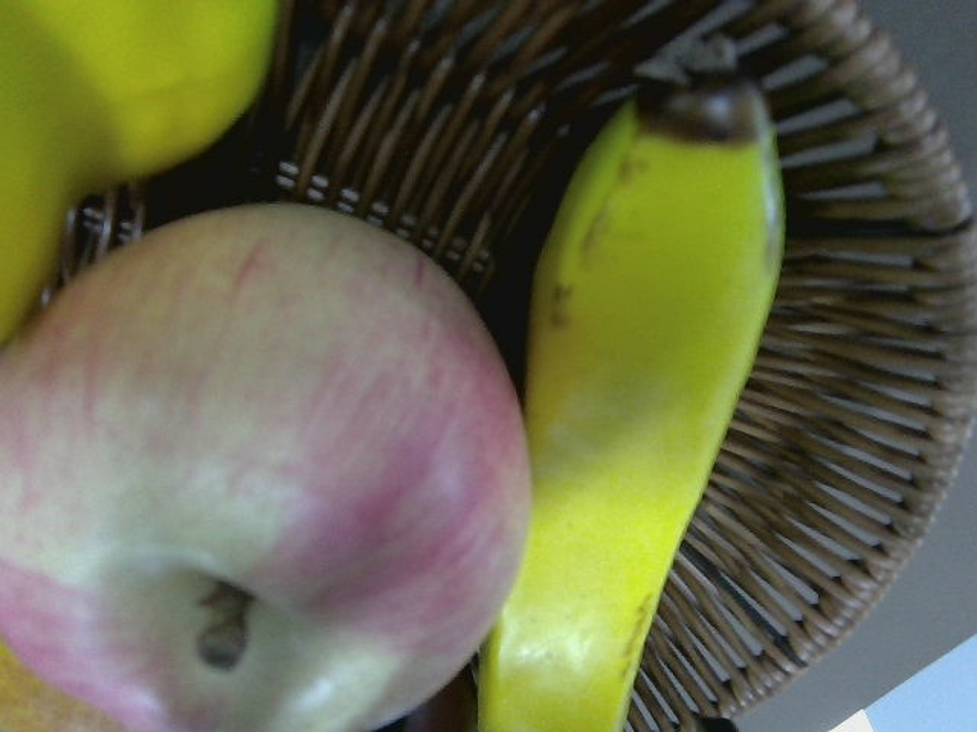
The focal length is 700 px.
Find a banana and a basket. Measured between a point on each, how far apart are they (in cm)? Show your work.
Banana: pixel (660, 266), depth ≈ 10.5 cm
Basket: pixel (432, 121), depth ≈ 13.0 cm
Difference in the image plane ≈ 4.7 cm
Depth difference = 13.0 - 10.5 = 2.5 cm
Total distance = sqrt(difference in the image plane^2 + depth difference^2) = sqrt(4.7^2 + 2.5^2) = 5.3 cm
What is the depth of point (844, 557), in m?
0.157
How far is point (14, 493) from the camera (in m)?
0.092
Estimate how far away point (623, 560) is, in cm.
12.9
